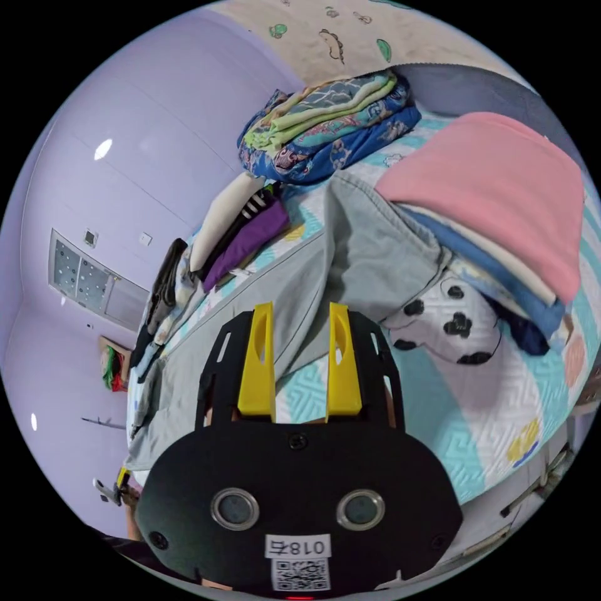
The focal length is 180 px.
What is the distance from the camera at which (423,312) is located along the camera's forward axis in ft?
0.611

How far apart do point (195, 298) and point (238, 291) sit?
0.667ft

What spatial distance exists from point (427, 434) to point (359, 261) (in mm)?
240

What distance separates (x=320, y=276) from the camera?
28.4cm

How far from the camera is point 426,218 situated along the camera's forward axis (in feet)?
0.492

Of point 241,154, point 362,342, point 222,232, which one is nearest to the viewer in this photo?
point 362,342

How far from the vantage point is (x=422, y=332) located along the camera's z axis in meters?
0.178

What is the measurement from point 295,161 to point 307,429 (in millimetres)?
520

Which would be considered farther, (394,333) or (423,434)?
(394,333)

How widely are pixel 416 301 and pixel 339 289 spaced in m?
0.110

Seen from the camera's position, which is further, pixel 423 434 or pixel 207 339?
pixel 207 339

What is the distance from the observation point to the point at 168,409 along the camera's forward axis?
380 millimetres

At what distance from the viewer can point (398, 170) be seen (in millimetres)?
185

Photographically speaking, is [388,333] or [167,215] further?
[167,215]

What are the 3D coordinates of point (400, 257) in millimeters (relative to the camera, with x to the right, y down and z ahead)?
(135, -66, 212)

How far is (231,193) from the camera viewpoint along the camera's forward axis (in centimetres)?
34.0

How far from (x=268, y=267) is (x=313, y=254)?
115 mm

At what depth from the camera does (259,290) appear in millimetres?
360

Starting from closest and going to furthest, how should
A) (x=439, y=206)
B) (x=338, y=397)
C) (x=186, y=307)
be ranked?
(x=338, y=397)
(x=439, y=206)
(x=186, y=307)

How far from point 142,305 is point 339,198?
208.4cm

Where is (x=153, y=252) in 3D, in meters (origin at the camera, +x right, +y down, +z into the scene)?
(-1.223, -0.447, 1.119)

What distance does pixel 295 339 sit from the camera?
0.852 feet

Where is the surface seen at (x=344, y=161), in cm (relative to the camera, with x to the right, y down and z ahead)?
(11.9, -40.0, 38.0)
